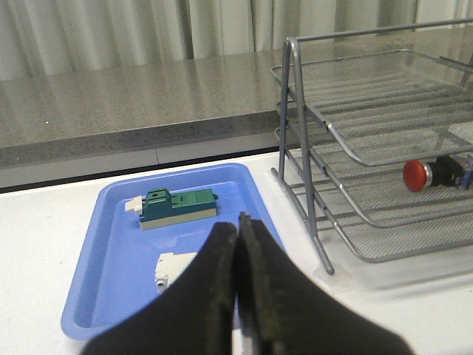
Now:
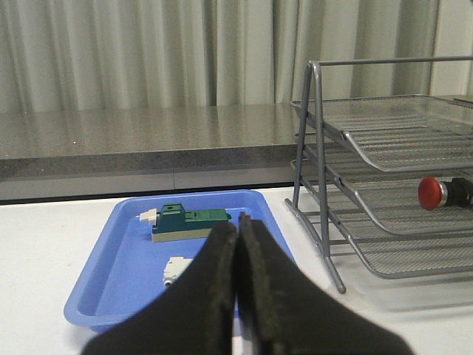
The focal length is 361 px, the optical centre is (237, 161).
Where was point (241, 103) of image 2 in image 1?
[219, 53]
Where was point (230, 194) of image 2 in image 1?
[215, 169]
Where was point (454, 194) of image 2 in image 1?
[439, 175]
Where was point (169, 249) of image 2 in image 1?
[159, 236]
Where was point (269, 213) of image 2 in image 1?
[255, 188]
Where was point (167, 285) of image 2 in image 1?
[160, 285]
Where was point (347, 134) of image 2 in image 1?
[330, 125]
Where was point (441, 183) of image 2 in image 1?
[426, 164]
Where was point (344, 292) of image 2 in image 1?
[332, 273]
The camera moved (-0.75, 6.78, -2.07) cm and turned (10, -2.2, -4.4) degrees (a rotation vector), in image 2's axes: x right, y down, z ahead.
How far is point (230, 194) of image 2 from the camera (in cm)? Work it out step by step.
In image 1: (215, 169)
Lens distortion: small
Without the rotation = (215, 169) rotated by (-10, 2.2, 4.4) degrees = (226, 232)
Shift in y = 232 − 194 = 38 px
Pixels from centre = 232 − 161 = 71 px
Depth = (focal length × move down − pixels from centre × move ahead) ÷ shift = (361 × 6.78 − 71 × (-2.07)) ÷ 38 = (2447.58 − (-146.97)) ÷ 38 = 2594.55 ÷ 38 = 68.3 cm
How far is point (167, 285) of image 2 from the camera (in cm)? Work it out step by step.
In image 1: (160, 285)
Lens distortion: small
Without the rotation = (160, 285) rotated by (-10, 2.2, 4.4) degrees = (157, 353)
Shift in y = 353 − 285 = 68 px
Pixels from centre = 353 − 161 = 192 px
Depth = (focal length × move down − pixels from centre × move ahead) ÷ shift = (361 × 6.78 − 192 × (-2.07)) ÷ 68 = (2447.58 − (-397.44)) ÷ 68 = 2845.02 ÷ 68 = 41.8 cm
